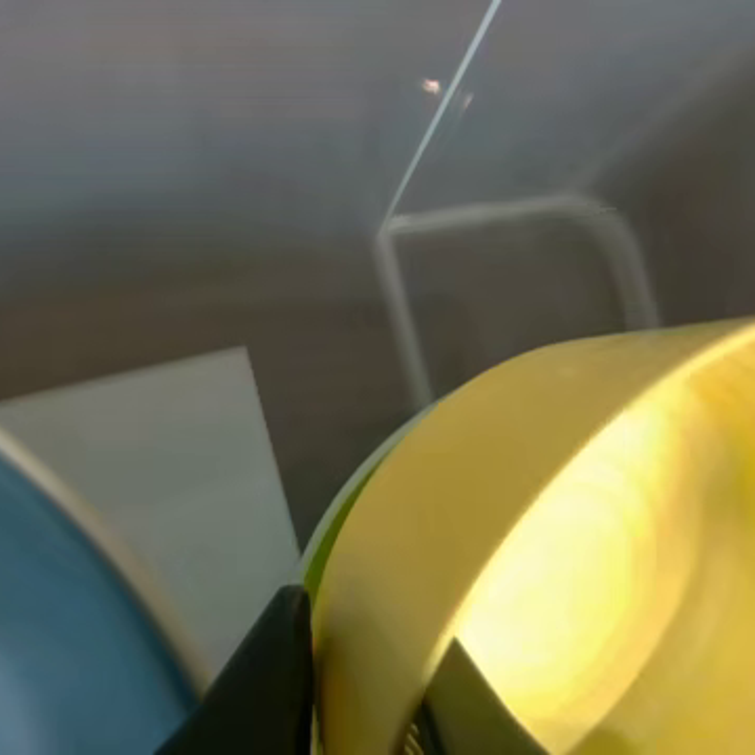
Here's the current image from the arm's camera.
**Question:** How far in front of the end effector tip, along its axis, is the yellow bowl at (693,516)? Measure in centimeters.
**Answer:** 3.8 cm

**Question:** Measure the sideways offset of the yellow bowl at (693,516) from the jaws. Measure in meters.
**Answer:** 0.067 m right

